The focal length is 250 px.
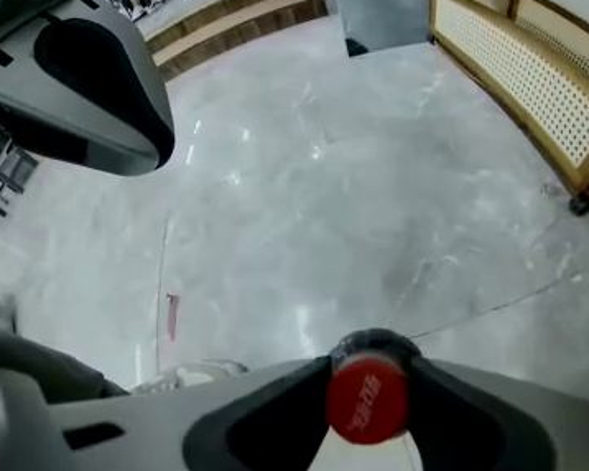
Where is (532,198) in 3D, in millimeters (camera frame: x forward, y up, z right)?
(303, 72, 408)

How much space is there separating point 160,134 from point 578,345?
1.689ft

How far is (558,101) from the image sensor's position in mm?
224

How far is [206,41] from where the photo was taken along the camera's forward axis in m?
1.069

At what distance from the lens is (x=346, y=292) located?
372mm

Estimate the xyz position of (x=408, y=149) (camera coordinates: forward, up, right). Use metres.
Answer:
(0.448, 0.179, 0.222)

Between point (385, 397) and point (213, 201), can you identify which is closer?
point (385, 397)

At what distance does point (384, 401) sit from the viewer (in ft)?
0.249

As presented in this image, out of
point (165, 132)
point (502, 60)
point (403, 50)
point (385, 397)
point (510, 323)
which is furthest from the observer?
point (403, 50)

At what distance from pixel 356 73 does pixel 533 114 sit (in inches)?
19.60

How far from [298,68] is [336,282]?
28.97 inches

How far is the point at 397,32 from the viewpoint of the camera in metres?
0.606

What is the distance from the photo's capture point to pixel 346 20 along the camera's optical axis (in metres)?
0.597

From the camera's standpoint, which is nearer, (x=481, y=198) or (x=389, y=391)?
(x=389, y=391)

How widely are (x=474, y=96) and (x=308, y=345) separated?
0.660 metres

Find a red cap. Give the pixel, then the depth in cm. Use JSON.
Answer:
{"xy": [371, 402], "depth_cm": 7.6}

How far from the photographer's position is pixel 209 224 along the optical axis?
552 millimetres

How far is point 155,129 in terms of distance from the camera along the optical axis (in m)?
0.126
